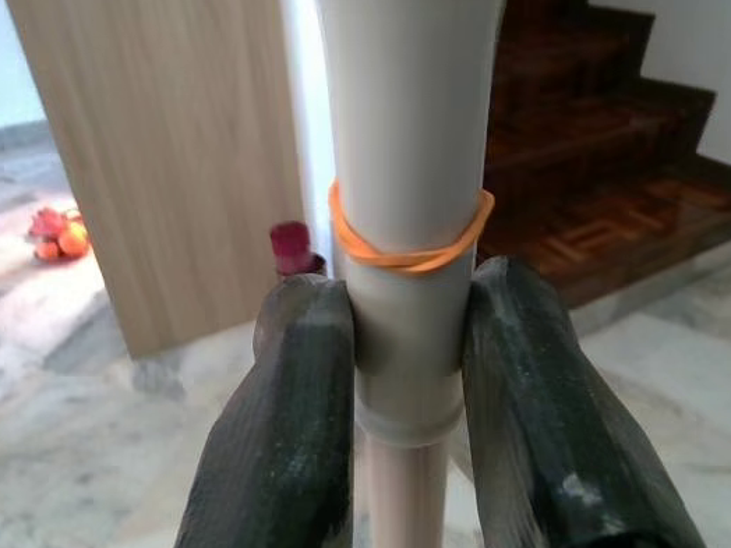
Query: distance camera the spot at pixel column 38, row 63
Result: 0.905 meters
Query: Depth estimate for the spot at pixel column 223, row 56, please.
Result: 1.011 meters
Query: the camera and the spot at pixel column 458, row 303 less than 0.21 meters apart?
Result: Yes
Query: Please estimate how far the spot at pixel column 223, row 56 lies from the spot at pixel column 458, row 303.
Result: 1.039 meters
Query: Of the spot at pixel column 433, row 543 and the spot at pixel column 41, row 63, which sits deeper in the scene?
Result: The spot at pixel column 41, row 63
